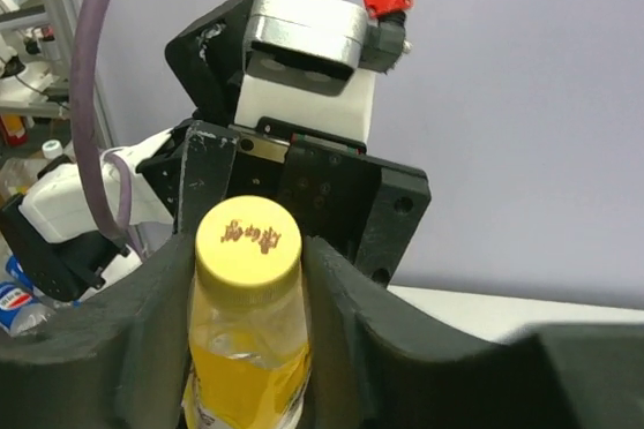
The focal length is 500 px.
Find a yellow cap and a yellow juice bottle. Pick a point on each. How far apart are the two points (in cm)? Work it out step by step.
Yellow cap: pixel (248, 236), depth ≈ 13.7 cm
Yellow juice bottle: pixel (248, 323), depth ≈ 14.4 cm
Difference across the image ≈ 2.6 cm
Depth difference = 14.4 − 13.7 = 0.7 cm
Straight-line distance = √(difference across the image² + depth difference²) = √(2.6² + 0.7²) = 2.7 cm
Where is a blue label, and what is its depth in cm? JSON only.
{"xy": [4, 301], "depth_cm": 78.9}
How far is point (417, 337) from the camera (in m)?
0.076
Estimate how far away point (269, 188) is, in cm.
21.9
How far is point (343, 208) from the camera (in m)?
0.217
